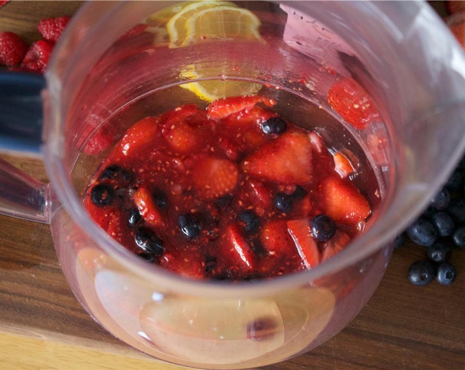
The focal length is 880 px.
What's the whole blueberry near (422, 232)'s width in mm? Return JSON. -> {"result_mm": 16}
What distance separates the whole blueberry near (422, 232) from the camera in mm? Return JSON. -> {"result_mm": 470}
How big is the raspberry near (52, 27) along its longest side in mm? Return JSON. -> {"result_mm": 19}
Can u tell how long the blueberry near (114, 173) is
I need it in mm. Return JSON. -> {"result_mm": 15}
How far does the strawberry near (282, 160) lie from the point of view of this shot in mm? Return JSON. -> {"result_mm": 443}
Looking at the strawberry near (282, 160), how wide is it in mm? Return JSON. -> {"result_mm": 24}
Measure the straight-line distance from the blueberry near (114, 173) to the fresh berry pile near (228, 193). I need it in mm. Return JSON. -> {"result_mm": 57}
